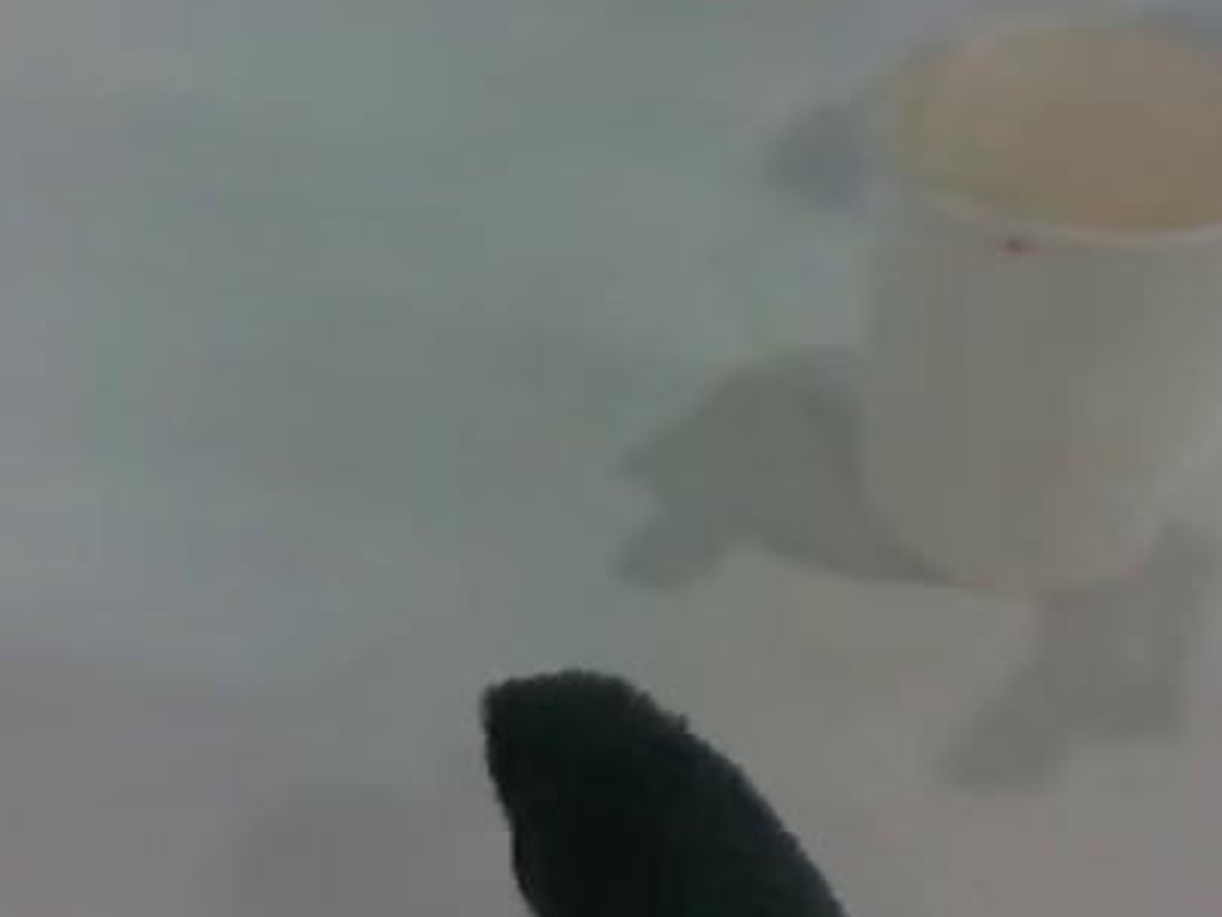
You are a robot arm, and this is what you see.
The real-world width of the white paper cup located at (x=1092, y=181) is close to 6.0cm.
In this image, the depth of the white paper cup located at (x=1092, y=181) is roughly 33.2cm.
